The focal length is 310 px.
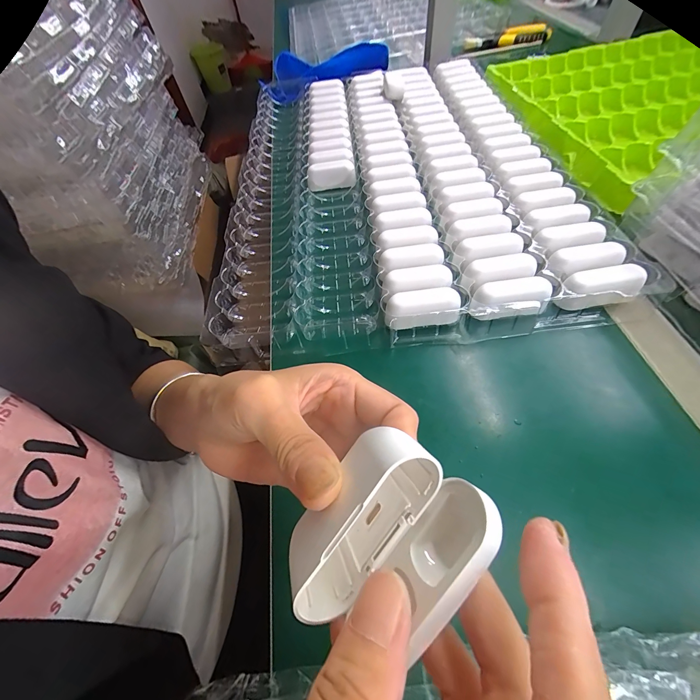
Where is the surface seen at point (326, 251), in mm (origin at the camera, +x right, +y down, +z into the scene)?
(-26, -110, 347)

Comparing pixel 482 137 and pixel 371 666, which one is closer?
pixel 371 666

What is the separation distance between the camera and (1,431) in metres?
0.151

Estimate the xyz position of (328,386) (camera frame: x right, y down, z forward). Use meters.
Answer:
(-0.011, 0.018, 0.157)

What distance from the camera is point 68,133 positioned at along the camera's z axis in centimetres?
54.6

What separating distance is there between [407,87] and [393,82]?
26mm

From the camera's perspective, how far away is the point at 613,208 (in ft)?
1.056

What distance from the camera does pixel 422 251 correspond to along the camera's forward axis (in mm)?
297

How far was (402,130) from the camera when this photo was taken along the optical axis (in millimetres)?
436

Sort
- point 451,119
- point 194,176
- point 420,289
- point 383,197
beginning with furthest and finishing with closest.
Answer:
point 194,176, point 451,119, point 383,197, point 420,289

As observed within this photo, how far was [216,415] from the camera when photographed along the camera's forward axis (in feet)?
0.472

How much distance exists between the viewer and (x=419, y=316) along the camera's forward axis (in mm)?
261

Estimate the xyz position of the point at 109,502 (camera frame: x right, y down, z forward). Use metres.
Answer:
(-0.150, 0.095, 0.194)

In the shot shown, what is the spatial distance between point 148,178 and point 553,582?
961 mm

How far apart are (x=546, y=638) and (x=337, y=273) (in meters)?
0.301

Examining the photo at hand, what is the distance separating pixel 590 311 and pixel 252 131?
1.679 ft

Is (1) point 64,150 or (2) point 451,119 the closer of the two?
(2) point 451,119

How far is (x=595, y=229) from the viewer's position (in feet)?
0.932

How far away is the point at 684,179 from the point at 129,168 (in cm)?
90.0

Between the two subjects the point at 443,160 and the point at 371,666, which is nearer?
the point at 371,666

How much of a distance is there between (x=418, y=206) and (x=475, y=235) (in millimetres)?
75

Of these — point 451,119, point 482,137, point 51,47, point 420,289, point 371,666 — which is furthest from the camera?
point 51,47

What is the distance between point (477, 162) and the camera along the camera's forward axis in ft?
1.196
